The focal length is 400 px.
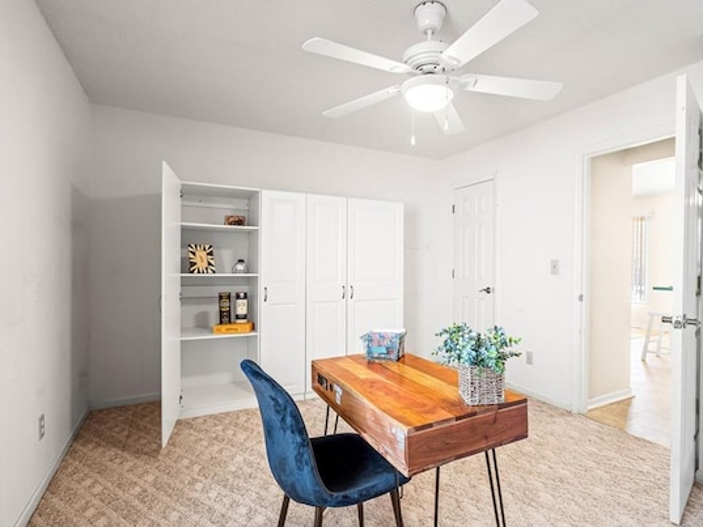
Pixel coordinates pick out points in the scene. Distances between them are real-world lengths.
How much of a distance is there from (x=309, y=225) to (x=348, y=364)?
6.42 ft

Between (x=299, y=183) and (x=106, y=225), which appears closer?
(x=106, y=225)

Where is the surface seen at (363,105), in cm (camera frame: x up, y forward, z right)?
(83, 213, 7)

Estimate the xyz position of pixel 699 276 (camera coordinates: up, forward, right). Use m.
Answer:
(-0.07, 2.11, 1.94)

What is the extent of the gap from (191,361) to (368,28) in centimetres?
312

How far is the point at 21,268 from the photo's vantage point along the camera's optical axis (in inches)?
78.1

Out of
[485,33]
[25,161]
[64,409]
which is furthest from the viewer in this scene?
[64,409]

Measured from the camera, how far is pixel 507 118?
11.2ft

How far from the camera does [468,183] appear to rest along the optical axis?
14.2 feet

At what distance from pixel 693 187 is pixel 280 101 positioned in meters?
2.78

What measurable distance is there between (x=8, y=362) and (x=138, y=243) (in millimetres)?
1871

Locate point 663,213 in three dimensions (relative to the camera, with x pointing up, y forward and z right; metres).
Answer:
(0.87, 6.70, 5.45)

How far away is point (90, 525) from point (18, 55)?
2197mm

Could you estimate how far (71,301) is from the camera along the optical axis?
283cm

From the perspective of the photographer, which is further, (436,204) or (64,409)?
(436,204)

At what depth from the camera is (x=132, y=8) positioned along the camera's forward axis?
2.12 metres

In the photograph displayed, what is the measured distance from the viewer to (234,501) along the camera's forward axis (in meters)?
2.11

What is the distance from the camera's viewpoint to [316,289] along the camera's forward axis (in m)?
3.76

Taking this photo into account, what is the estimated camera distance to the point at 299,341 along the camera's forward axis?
12.1 feet

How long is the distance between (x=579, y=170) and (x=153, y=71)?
3.21 m

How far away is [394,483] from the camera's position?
1.47 meters

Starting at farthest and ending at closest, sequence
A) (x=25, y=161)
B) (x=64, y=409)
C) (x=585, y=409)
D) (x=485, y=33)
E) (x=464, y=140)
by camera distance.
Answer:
(x=464, y=140)
(x=585, y=409)
(x=64, y=409)
(x=25, y=161)
(x=485, y=33)

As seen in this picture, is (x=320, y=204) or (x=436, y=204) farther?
(x=436, y=204)
